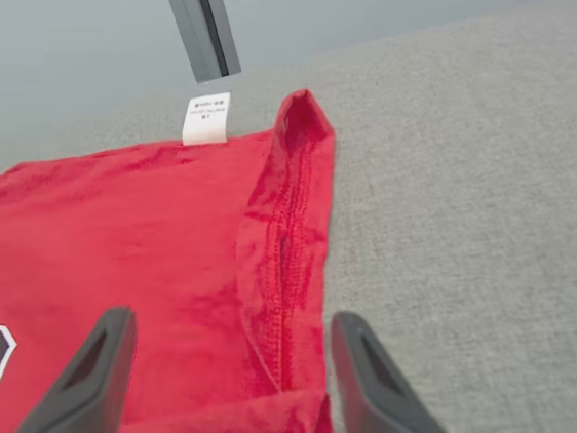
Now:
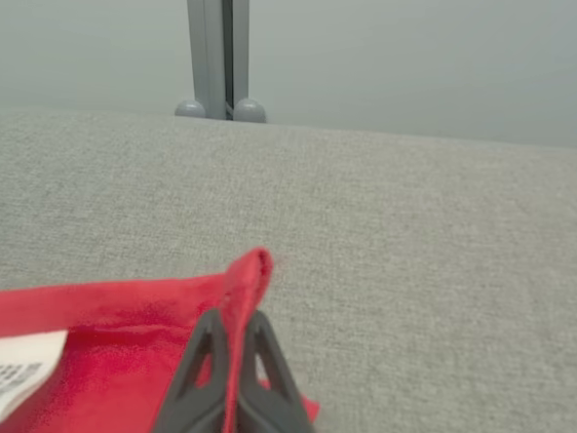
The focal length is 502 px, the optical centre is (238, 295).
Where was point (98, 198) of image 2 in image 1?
[159, 133]
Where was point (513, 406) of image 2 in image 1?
[463, 143]
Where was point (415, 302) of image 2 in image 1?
[389, 115]
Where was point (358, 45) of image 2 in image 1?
[322, 0]
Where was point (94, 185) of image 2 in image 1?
[153, 127]
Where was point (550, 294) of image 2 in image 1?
[483, 85]
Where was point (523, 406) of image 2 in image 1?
[469, 141]
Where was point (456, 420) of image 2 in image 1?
[426, 159]
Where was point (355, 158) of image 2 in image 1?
[333, 60]
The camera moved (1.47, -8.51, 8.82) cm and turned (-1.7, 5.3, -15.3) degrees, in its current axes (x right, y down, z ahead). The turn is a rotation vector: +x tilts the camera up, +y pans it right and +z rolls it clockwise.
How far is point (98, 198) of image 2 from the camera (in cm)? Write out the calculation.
Match in image 1: (159, 133)
Lens distortion: small
With the camera's turn undone = (159, 133) rotated by (1.7, -5.3, 15.3) degrees = (159, 92)
Parallax in y = 92 - 198 = -106 px
Pixels from centre = 92 - 295 = -203 px
Depth = (focal length × move down - pixels from centre × move ahead) / parallax = (502 × (-8.51) - (-203) × 8.82) / (-106) = (-4272.02 - (-1790.46)) / (-106) = -2481.56 / (-106) = 23.4 cm
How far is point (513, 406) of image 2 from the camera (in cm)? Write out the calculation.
Match in image 1: (463, 143)
Lens distortion: small
With the camera's turn undone = (463, 143) rotated by (1.7, -5.3, 15.3) degrees = (444, 190)
Parallax in y = 190 - 406 = -216 px
Pixels from centre = 190 - 295 = -105 px
Depth = (focal length × move down - pixels from centre × move ahead) / parallax = (502 × (-8.51) - (-105) × 8.82) / (-216) = (-4272.02 - (-926.1)) / (-216) = -3345.92 / (-216) = 15.5 cm
